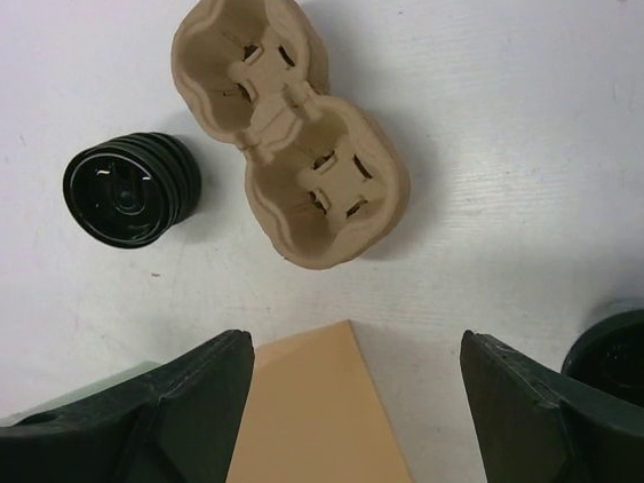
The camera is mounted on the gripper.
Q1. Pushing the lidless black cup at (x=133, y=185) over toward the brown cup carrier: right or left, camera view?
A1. Right

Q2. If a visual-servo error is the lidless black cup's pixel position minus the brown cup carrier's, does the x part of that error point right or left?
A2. Left

